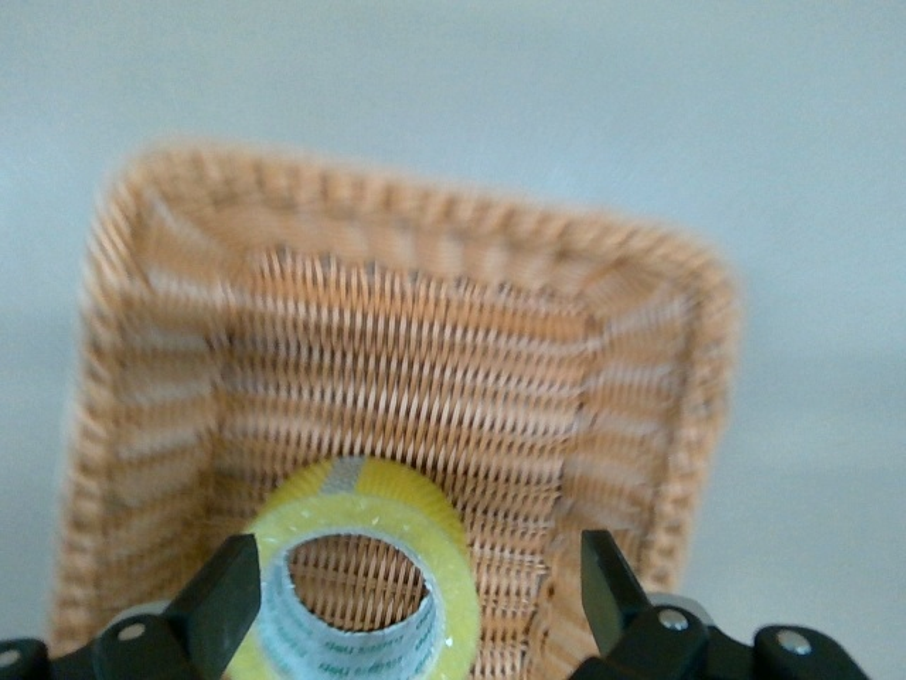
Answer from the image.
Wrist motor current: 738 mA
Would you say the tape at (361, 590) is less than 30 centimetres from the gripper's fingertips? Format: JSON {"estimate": true}
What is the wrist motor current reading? 738 mA
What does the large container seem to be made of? Woven wicker or a similar material
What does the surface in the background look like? It is a plain, pale blue-grey surface.
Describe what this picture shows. A roll of yellowish tape sits in a woven basket, with two black gripper fingers reaching in from the bottom of the view.
